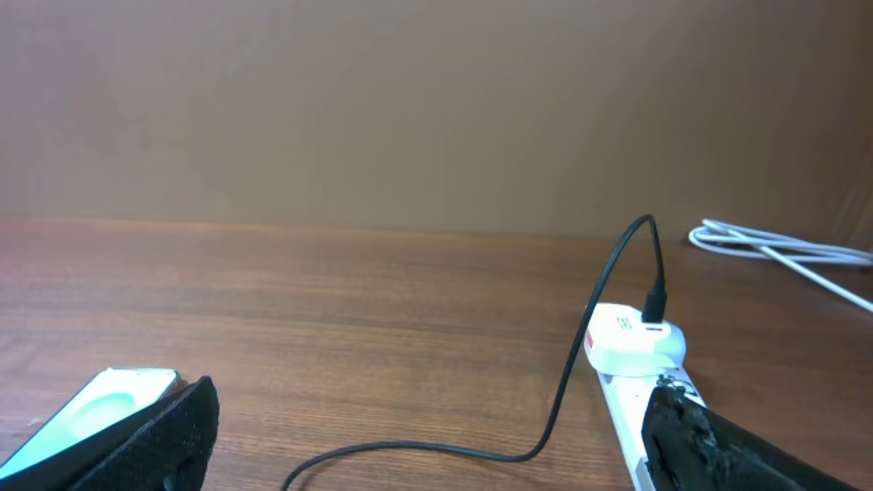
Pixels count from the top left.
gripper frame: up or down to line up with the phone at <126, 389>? Down
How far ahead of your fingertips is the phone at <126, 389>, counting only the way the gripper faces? 0.190 m
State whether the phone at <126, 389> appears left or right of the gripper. Left
